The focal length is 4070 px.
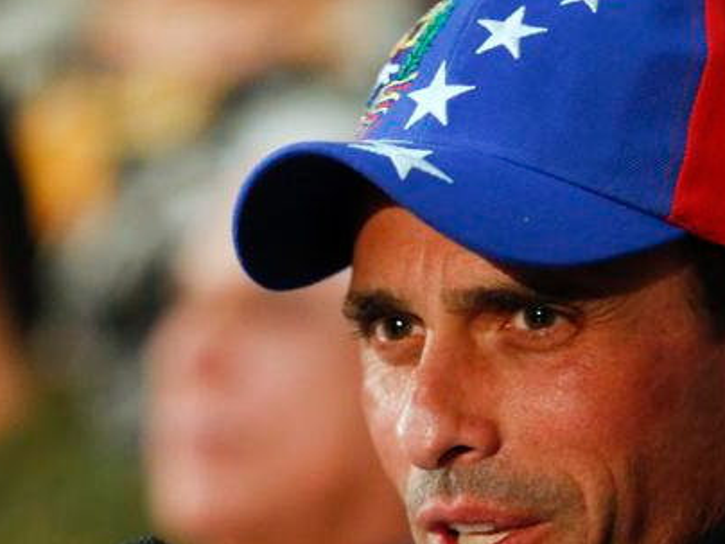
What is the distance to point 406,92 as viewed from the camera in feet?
9.66

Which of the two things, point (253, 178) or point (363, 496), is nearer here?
point (253, 178)

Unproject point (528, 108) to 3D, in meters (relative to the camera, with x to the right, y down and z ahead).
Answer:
(0.11, -0.11, 2.79)

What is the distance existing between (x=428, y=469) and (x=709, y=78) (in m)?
0.33

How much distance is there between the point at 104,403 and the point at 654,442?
450 centimetres

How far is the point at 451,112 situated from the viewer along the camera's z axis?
285 centimetres

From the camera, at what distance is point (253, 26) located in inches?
287

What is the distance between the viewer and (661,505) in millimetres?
2815

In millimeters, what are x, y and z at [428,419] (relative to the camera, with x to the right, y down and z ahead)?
(44, 98, 2721)

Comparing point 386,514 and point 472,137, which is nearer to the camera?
point 472,137

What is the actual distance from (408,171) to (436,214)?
5 cm

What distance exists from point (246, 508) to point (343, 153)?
4009 mm

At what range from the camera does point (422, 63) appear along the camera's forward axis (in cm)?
296

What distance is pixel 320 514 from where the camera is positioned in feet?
21.4

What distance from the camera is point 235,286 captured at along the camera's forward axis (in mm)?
6797

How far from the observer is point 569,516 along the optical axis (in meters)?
2.75

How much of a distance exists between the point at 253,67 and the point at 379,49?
40cm

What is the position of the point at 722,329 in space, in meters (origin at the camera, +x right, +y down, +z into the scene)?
(0.25, 0.04, 2.82)

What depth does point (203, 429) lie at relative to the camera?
6.90m

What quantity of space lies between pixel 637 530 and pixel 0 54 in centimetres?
502

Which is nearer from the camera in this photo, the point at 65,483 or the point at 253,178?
the point at 253,178
